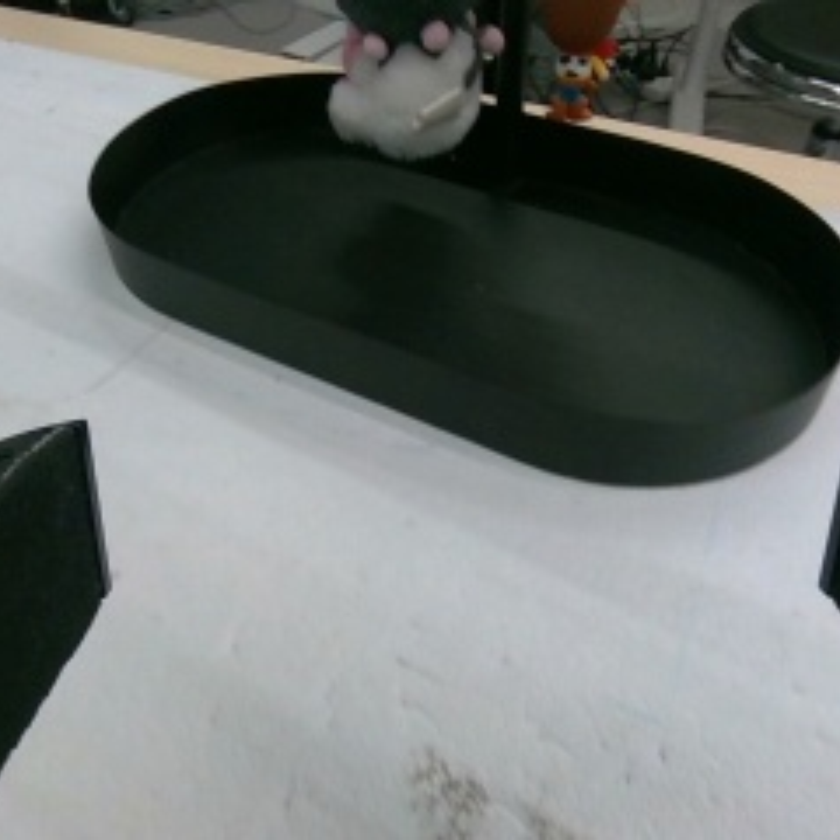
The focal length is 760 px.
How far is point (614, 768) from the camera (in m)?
0.17
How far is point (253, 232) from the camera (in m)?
0.32
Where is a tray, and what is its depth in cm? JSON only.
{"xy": [617, 449], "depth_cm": 21.7}
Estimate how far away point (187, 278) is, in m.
0.27
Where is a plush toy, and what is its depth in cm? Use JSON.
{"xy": [400, 89], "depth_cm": 28.9}
